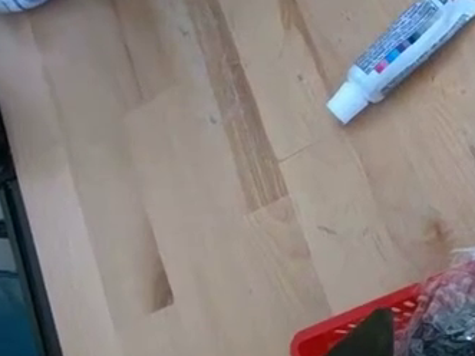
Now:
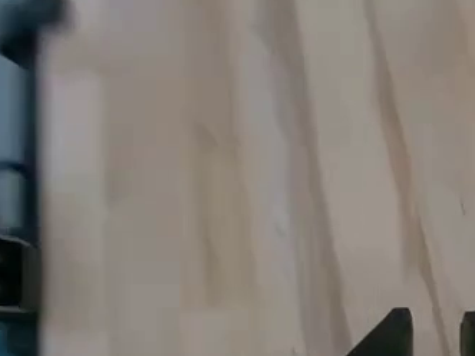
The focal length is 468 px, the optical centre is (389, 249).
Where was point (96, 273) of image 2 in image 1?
[47, 106]
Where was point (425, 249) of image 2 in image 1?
[300, 8]
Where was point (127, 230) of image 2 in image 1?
[63, 65]
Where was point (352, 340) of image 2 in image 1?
[255, 95]
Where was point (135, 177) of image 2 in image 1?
[59, 21]
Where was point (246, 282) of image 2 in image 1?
[165, 76]
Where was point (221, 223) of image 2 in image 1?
[137, 36]
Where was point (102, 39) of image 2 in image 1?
out of view
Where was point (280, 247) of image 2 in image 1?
[187, 41]
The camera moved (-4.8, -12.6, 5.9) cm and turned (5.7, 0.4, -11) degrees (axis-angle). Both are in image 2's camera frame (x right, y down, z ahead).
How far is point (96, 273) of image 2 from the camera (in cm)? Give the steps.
In image 1: (47, 106)
Lens distortion: too large to triangulate
Depth ~ 27.2 cm
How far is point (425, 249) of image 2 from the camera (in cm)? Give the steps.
In image 1: (300, 8)
Lens distortion: small
Without the rotation = (300, 8) rotated by (-5.7, -0.4, 11) degrees = (342, 52)
Parallax in y = 52 - 249 = -197 px
Pixels from centre = 52 - 249 = -197 px
Depth = (focal length * move down - pixels from centre * move ahead) / parallax = (468 * (-12.6) - (-197) * 5.9) / (-197) = (-5896.8 - (-1162.3)) / (-197) = -4734.5 / (-197) = 24.0 cm
